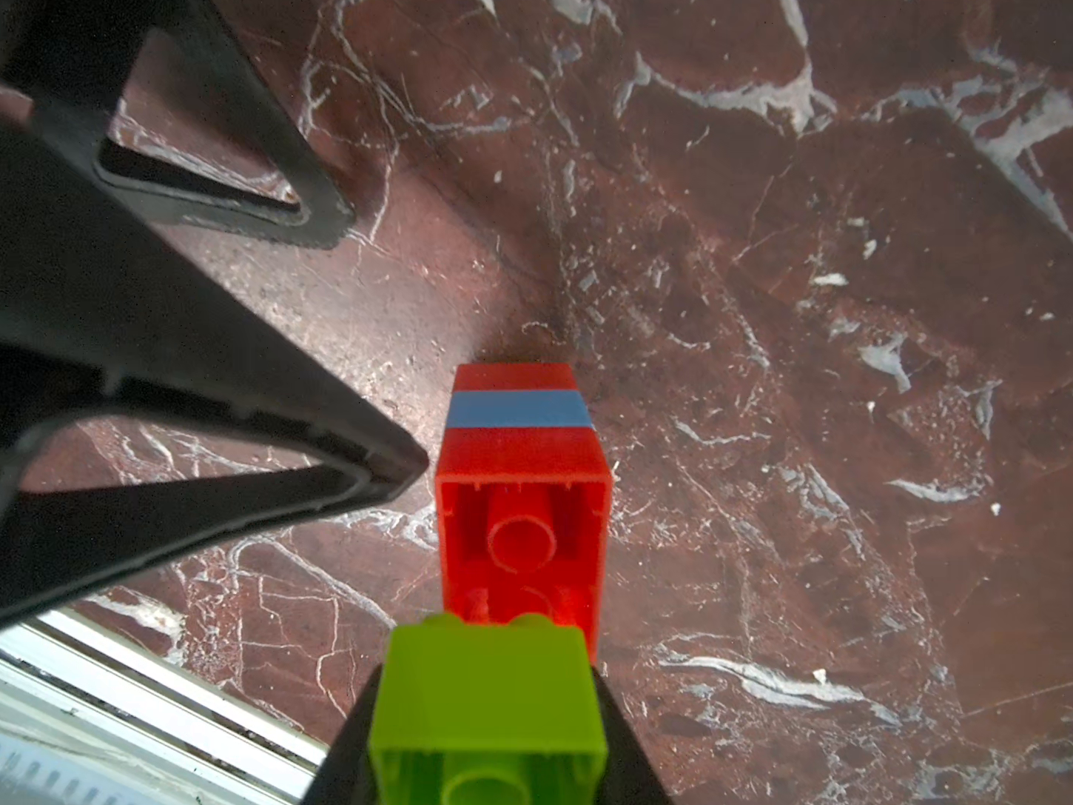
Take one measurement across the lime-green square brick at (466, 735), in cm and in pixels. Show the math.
Physical span ~ 3.2 cm
Edge pixels: (370, 735), (604, 735)
Span in pixels = 604 - 370 = 234 px
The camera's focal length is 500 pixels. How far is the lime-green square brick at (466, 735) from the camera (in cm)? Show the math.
Distance = focal length * physical span / span in pixels = 500 * 3.2 / 234 = 6.8 cm
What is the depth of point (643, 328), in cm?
18.0
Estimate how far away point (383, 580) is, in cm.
22.5
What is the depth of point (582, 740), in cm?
6.7
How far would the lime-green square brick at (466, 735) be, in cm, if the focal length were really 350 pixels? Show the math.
Distance = focal length * physical span / span in pixels = 350 * 3.2 / 234 = 4.8 cm
